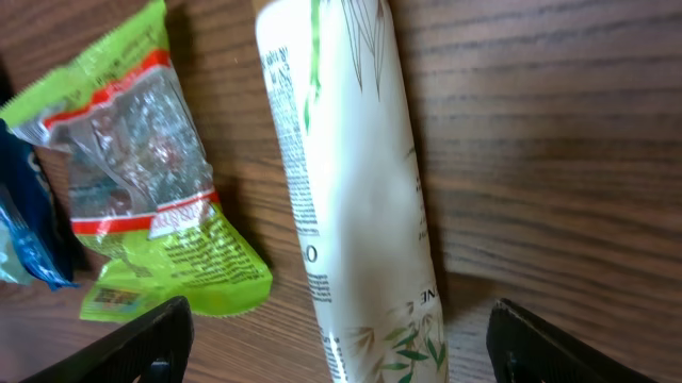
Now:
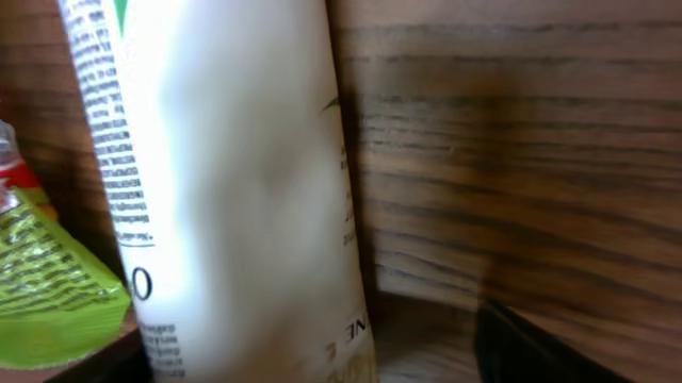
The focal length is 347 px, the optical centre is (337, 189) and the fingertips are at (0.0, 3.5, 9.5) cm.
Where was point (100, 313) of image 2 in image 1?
[252, 285]
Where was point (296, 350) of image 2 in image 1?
[388, 301]
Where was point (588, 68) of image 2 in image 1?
[587, 120]
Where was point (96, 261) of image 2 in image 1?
[252, 250]
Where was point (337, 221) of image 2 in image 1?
[413, 224]
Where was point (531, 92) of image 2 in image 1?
[548, 136]
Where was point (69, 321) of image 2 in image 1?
[233, 291]
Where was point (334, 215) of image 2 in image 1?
[411, 220]
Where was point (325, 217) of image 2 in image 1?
[405, 222]
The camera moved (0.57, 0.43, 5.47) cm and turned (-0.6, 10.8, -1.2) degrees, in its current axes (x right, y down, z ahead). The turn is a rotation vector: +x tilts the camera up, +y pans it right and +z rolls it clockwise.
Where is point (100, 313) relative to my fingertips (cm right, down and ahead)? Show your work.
In image 1: (252, 285)
Lens distortion: small
With the camera's turn undone = (252, 285) rotated by (0.6, -10.8, 1.2) degrees = (177, 285)
Disparity in x = 177 - 100 = 77 px
Pixels from centre = 177 - 337 = -160 px
Depth = (focal length * move right - pixels from centre * move ahead) / disparity = (347 * 0.57 - (-160) * 5.47) / 77 = (197.79 - (-875.2)) / 77 = 1072.99 / 77 = 13.9 cm
Right of the camera = (x - centre x) * depth / focal length = (100 - 337) * 13.9 / 347 = -9.5 cm
Down from the camera = (y - centre y) * depth / focal length = (313 - 189) * 13.9 / 347 = 5.0 cm
From the fingertips = (right, down, depth) - fingertips = (-9.5, 5.0, 13.9) - (0.0, 3.5, 9.5) = (-9.5, 1.5, 4.4) cm
Is that point where the fingertips would close? no
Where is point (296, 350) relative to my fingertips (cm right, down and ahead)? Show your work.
In image 1: (388, 301)
Lens distortion: small
With the camera's turn undone = (388, 301) rotated by (0.6, -10.8, 1.2) degrees = (320, 296)
Disparity in y = 296 - 350 = -54 px
Pixels from centre = 296 - 189 = 107 px
Depth = (focal length * move down - pixels from centre * move ahead) / disparity = (347 * 0.43 - 107 * 5.47) / (-54) = (149.21 - 585.29) / (-54) = -436.08 / (-54) = 8.1 cm
Right of the camera = (x - centre x) * depth / focal length = (296 - 337) * 8.1 / 347 = -1.0 cm
Down from the camera = (y - centre y) * depth / focal length = (350 - 189) * 8.1 / 347 = 3.8 cm
From the fingertips = (right, down, depth) - fingertips = (-1.0, 3.8, 8.1) - (0.0, 3.5, 9.5) = (-1.0, 0.3, -1.4) cm
Is that point where the fingertips would close? yes
